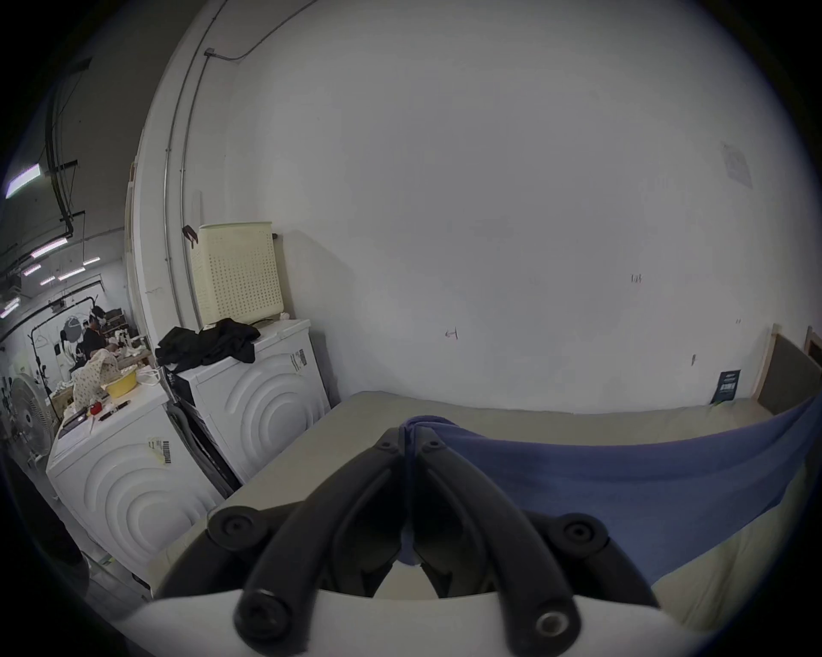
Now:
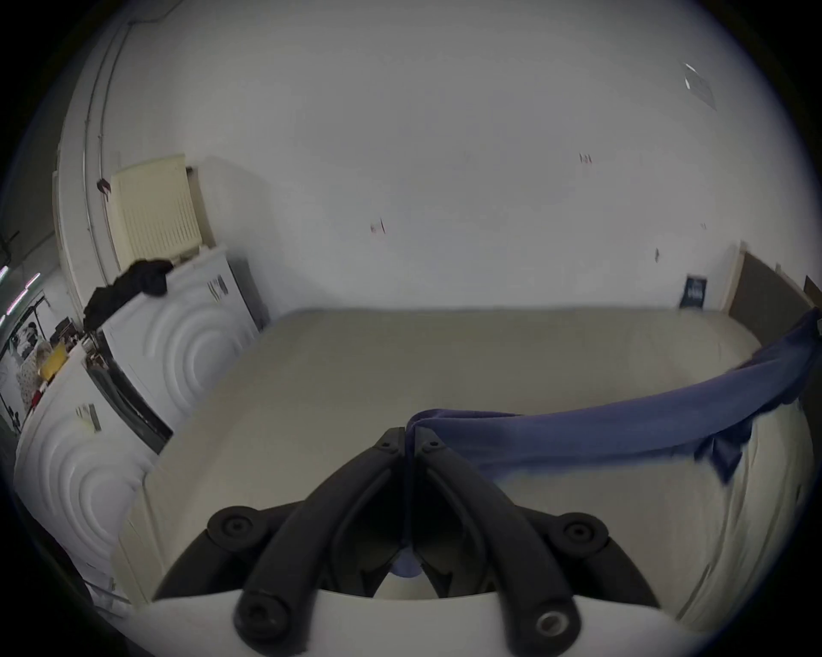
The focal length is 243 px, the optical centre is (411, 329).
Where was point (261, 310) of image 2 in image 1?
[331, 380]
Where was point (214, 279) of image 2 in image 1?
[296, 352]
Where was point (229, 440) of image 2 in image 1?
hidden
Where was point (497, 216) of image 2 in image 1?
[557, 336]
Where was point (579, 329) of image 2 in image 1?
[615, 439]
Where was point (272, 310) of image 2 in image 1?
[345, 389]
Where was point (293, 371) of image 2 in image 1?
hidden
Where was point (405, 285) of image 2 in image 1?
[471, 386]
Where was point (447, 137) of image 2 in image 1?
[521, 262]
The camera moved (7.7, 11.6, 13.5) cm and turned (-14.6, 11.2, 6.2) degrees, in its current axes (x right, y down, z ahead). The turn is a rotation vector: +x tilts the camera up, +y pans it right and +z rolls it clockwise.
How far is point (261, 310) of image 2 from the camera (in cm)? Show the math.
In image 1: (331, 380)
Lens distortion: too large to triangulate
Depth by eye ≈ 101.3 cm
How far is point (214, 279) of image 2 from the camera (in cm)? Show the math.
In image 1: (296, 352)
Lens distortion: too large to triangulate
Depth by eye ≈ 68.2 cm
